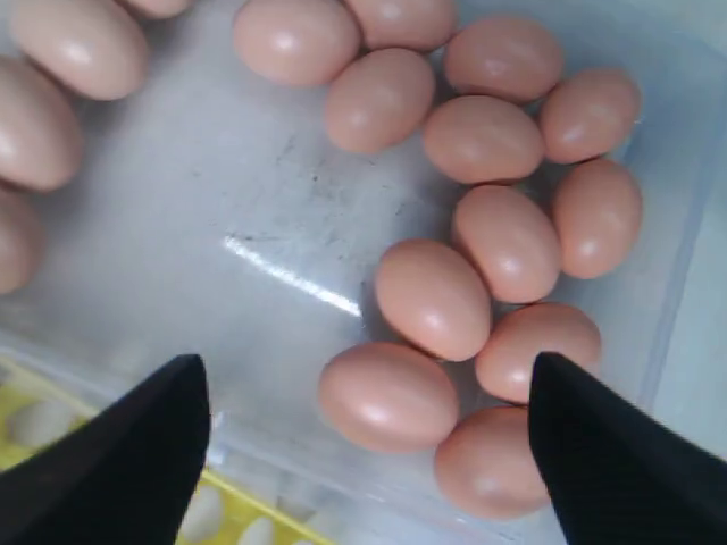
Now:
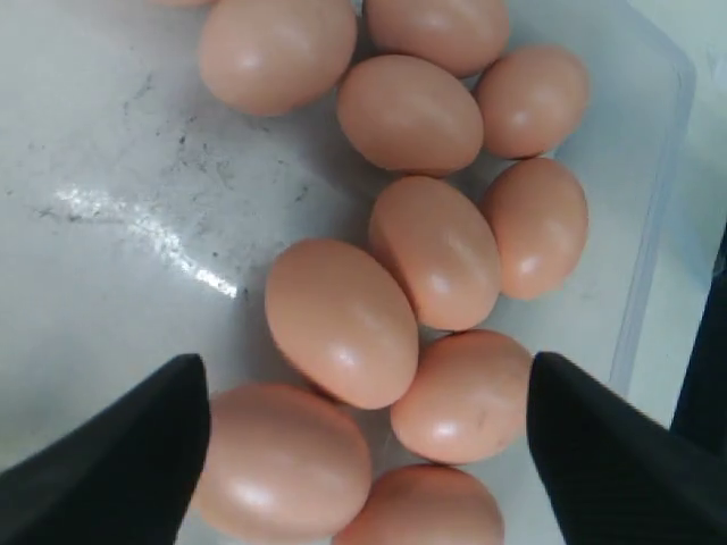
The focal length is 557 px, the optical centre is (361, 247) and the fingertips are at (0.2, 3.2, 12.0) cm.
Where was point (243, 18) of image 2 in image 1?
[352, 88]
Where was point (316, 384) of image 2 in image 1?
[415, 343]
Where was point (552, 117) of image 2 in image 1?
[604, 127]
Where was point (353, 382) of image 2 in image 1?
[441, 340]
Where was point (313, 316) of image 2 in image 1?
[408, 293]
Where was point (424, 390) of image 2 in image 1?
[499, 347]
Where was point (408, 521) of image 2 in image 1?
[486, 439]
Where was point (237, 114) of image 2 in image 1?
[352, 155]
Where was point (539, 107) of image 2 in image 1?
[592, 120]
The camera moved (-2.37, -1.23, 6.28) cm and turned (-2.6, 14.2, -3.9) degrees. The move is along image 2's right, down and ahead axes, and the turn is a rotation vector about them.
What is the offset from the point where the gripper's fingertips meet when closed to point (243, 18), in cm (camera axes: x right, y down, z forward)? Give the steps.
Same point in image 1: (352, 88)
Lens distortion: small
With the camera's turn undone = (352, 88) rotated by (2.6, -14.2, 3.9) degrees = (222, 49)
Disparity in y = 49 − 18 = 31 px
Pixels from centre = 49 − 247 = -198 px
Depth = (focal length × move down − pixels from centre × move ahead) ÷ disparity = (557 × (-1.23) − (-198) × 6.28) ÷ 31 = (-685.11 − (-1243.44)) ÷ 31 = 558.33 ÷ 31 = 18.0 cm
Right of the camera = (x − centre x) × depth ÷ focal length = (243 − 361) × 18.0 ÷ 557 = -3.8 cm
Down from the camera = (y − centre y) × depth ÷ focal length = (18 − 247) × 18.0 ÷ 557 = -7.4 cm
Offset = (right, down, depth) − fingertips = (-3.8, -7.4, 18.0) − (0.2, 3.2, 12.0) = (-4.0, -10.6, 6.0) cm
Would the fingertips close on that exact spot? no
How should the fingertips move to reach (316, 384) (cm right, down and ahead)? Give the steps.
Same point in image 1: (415, 343)
Lens distortion: small
With the camera's turn undone = (415, 343) rotated by (2.6, -14.2, 3.9) degrees = (270, 316)
Disparity in y = 316 − 384 = -68 px
Pixels from centre = 316 − 247 = 69 px
Depth = (focal length × move down − pixels from centre × move ahead) ÷ disparity = (557 × (-1.23) − 69 × 6.28) ÷ (-68) = (-685.11 − 433.32) ÷ (-68) = -1118.43 ÷ (-68) = 16.4 cm
Right of the camera = (x − centre x) × depth ÷ focal length = (316 − 361) × 16.4 ÷ 557 = -1.3 cm
Down from the camera = (y − centre y) × depth ÷ focal length = (384 − 247) × 16.4 ÷ 557 = 4.0 cm
Offset = (right, down, depth) − fingertips = (-1.3, 4.0, 16.4) − (0.2, 3.2, 12.0) = (-1.5, 0.8, 4.4) cm
Would the fingertips close on that exact spot? no
